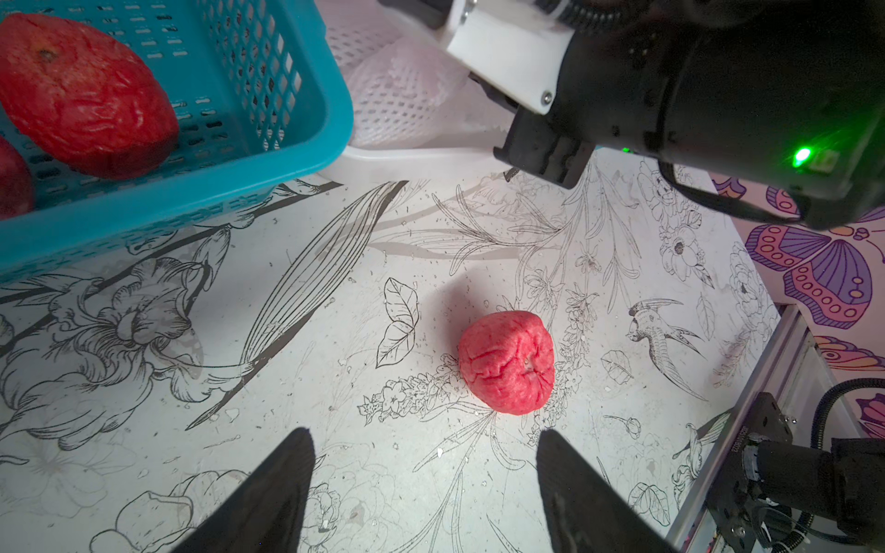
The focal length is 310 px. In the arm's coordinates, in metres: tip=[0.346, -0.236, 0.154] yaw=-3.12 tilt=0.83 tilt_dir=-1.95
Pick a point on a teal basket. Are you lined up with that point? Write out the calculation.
Teal basket: at (241, 62)
Where the gripper would land, going straight down: (349, 400)
Gap right in the picture ≈ -0.091 m
Gap up in the picture ≈ 0.200 m
Picture right, in the arm's axes = (cos(yaw), sin(yaw)) = (cos(-3.12), sin(-3.12)) = (-1.000, -0.022)
Picture up, in the arm's axes = (-sin(yaw), cos(yaw)) = (0.022, -1.000)
Move = gap right * picture right + gap up * picture up = -0.091 * (-1.000, -0.022) + 0.200 * (0.022, -1.000) = (0.095, -0.198) m
Target = tip + move = (0.346, -0.236) + (0.095, -0.198) = (0.441, -0.434) m
Length of the move = sqrt(0.095^2 + (-0.198)^2) = 0.220 m
Lined up (within 0.02 m)? 0.220 >= 0.02, so no
